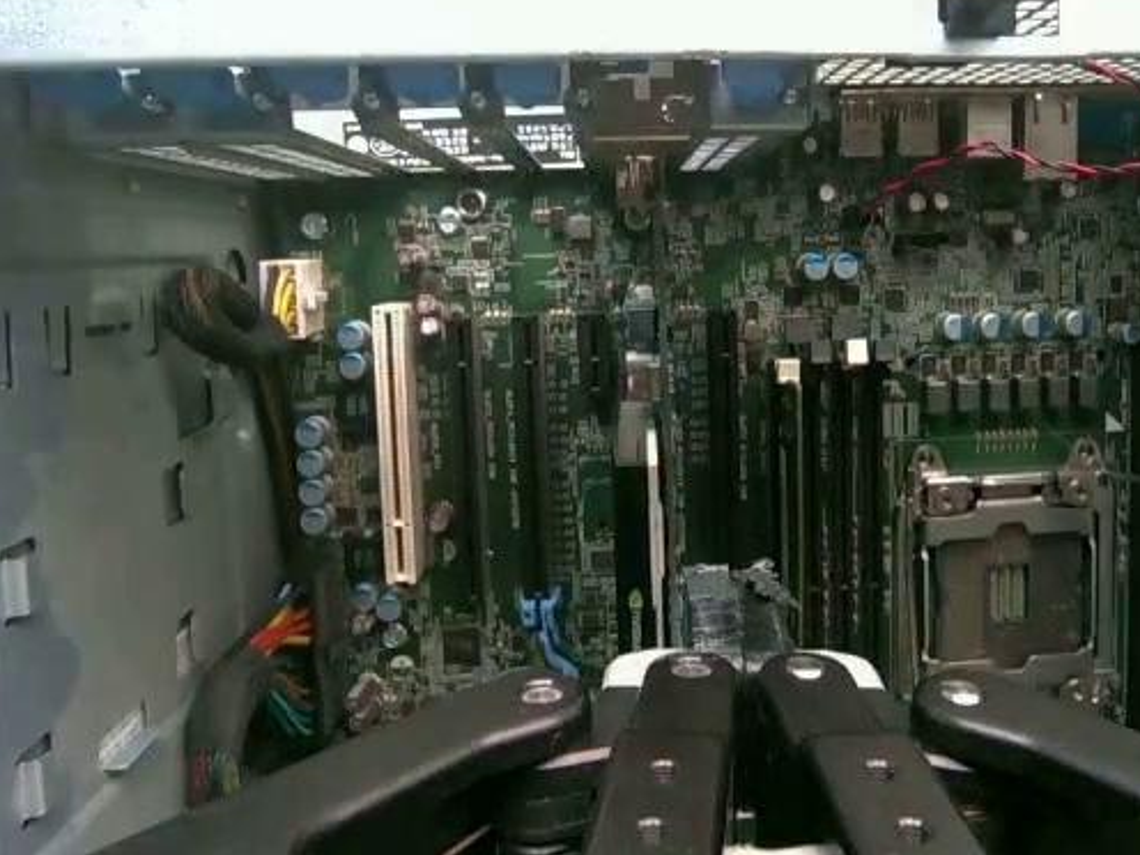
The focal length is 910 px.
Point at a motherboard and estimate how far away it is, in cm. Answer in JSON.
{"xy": [807, 368], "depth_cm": 27.9}
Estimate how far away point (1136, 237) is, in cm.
30.1
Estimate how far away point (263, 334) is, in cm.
23.4
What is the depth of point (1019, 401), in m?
0.294
